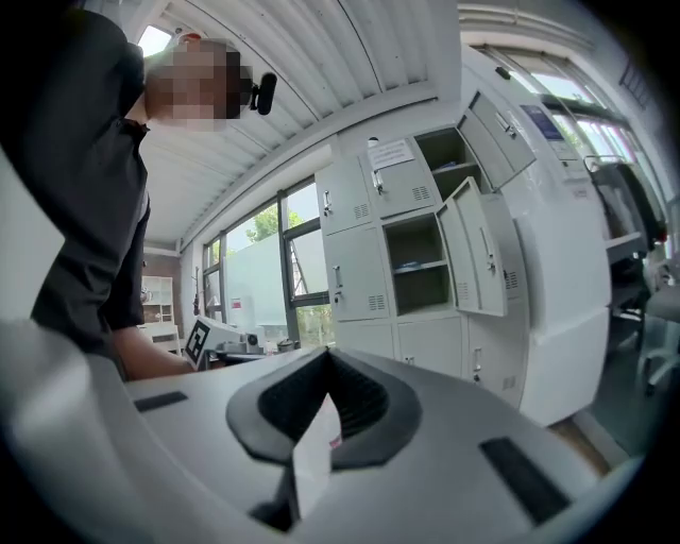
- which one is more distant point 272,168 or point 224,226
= point 224,226
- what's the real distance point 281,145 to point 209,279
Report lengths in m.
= 3.13
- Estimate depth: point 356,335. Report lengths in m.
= 0.74
